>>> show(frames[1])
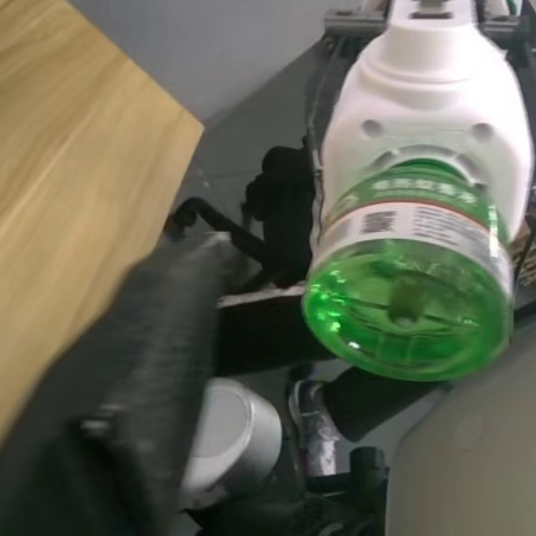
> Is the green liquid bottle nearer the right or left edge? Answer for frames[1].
right
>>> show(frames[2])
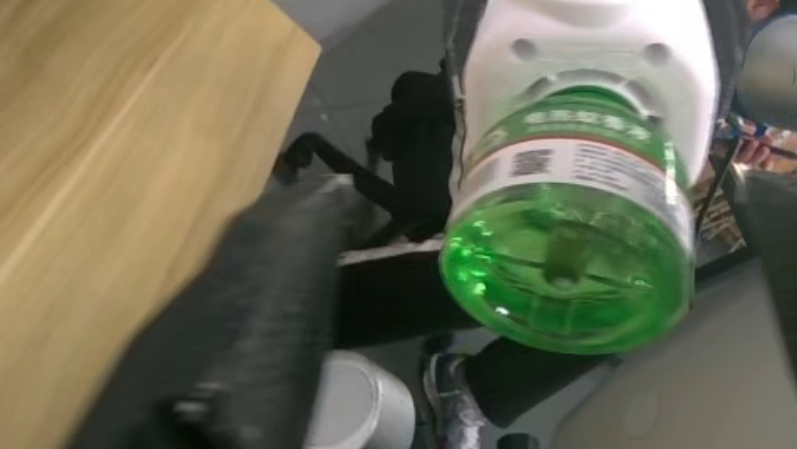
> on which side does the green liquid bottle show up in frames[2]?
right
